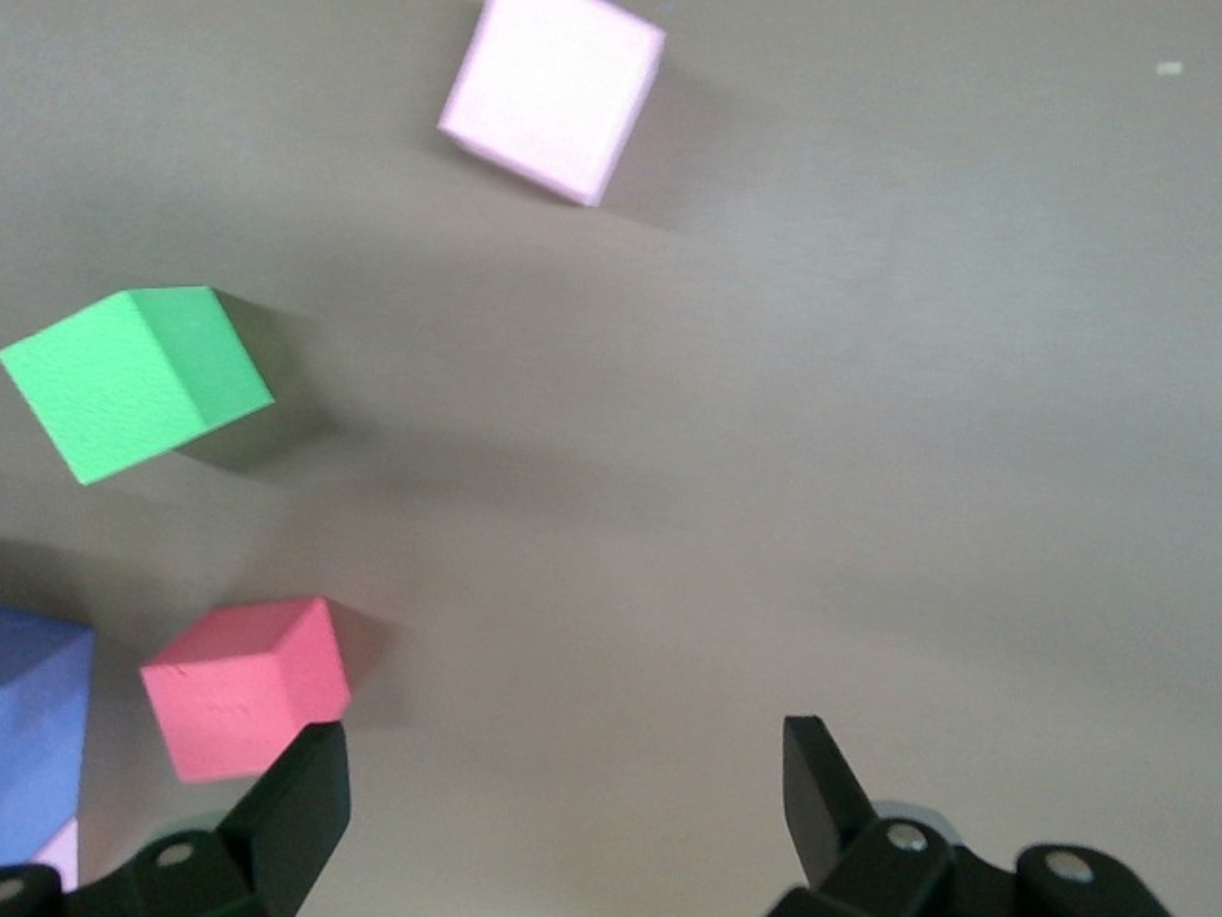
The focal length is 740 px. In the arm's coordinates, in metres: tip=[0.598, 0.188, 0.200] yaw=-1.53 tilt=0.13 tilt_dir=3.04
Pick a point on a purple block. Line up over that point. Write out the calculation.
Purple block: at (44, 650)
Going straight down, the gripper lands at: (596, 482)
Offset right in the image ≈ -0.270 m
Offset up in the image ≈ -0.074 m
Image right, in the arm's axes = (cos(yaw), sin(yaw)) = (cos(-1.53), sin(-1.53)) = (0.041, -0.999)
Image up, in the arm's axes = (-sin(yaw), cos(yaw)) = (0.999, 0.041)
Move = offset right × image right + offset up × image up = -0.270 × (0.041, -0.999) + (-0.074) × (0.999, 0.041) = (-0.085, 0.267) m
New position = tip + move = (0.598, 0.188) + (-0.085, 0.267) = (0.513, 0.455) m
Length of the move = √((-0.085)² + 0.267²) = 0.280 m
Lined up already (within 0.02 m)? 0.280 ≥ 0.02, so no
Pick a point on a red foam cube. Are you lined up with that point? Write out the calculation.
Red foam cube: at (252, 673)
Going straight down, the gripper lands at: (596, 482)
Offset right in the image ≈ -0.153 m
Offset up in the image ≈ -0.070 m
Image right, in the arm's axes = (cos(yaw), sin(yaw)) = (cos(-1.53), sin(-1.53)) = (0.041, -0.999)
Image up, in the arm's axes = (-sin(yaw), cos(yaw)) = (0.999, 0.041)
Move = offset right × image right + offset up × image up = -0.153 × (0.041, -0.999) + (-0.070) × (0.999, 0.041) = (-0.076, 0.150) m
New position = tip + move = (0.598, 0.188) + (-0.076, 0.150) = (0.522, 0.338) m
Length of the move = √((-0.076)² + 0.150²) = 0.168 m
Lined up (within 0.02 m)? 0.168 ≥ 0.02, so no
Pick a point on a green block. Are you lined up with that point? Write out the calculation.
Green block: at (146, 371)
Going straight down, the gripper lands at: (596, 482)
Offset right in the image ≈ -0.174 m
Offset up in the image ≈ 0.065 m
Image right, in the arm's axes = (cos(yaw), sin(yaw)) = (cos(-1.53), sin(-1.53)) = (0.041, -0.999)
Image up, in the arm's axes = (-sin(yaw), cos(yaw)) = (0.999, 0.041)
Move = offset right × image right + offset up × image up = -0.174 × (0.041, -0.999) + 0.065 × (0.999, 0.041) = (0.058, 0.176) m
New position = tip + move = (0.598, 0.188) + (0.058, 0.176) = (0.656, 0.364) m
Length of the move = √(0.058² + 0.176²) = 0.185 m
Lined up (within 0.02 m)? 0.185 ≥ 0.02, so no
